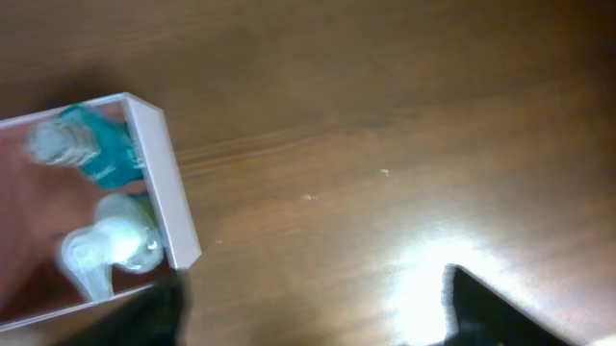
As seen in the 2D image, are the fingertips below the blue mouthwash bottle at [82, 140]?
yes
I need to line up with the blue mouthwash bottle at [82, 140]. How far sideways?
left 170 millimeters
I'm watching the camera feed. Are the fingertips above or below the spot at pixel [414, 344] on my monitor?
above
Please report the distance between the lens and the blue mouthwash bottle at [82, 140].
234 millimeters
